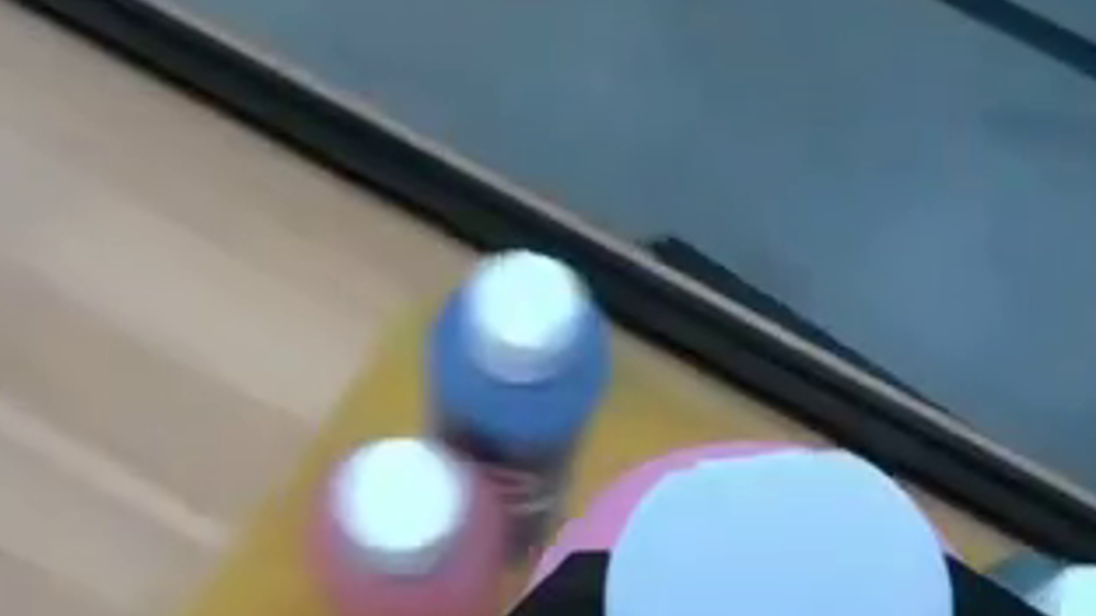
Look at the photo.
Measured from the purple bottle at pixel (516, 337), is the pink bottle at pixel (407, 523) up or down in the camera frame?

down

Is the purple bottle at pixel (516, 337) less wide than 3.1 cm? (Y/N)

N

